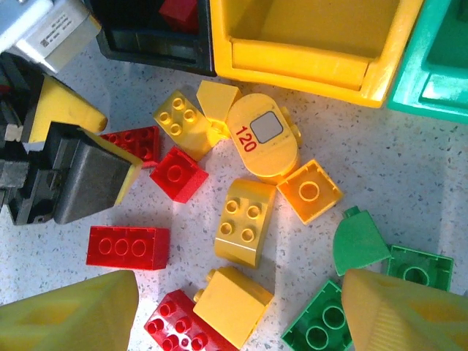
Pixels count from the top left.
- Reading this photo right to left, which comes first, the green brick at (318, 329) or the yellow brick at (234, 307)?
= the green brick
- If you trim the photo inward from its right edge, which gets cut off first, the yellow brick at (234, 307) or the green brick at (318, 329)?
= the green brick
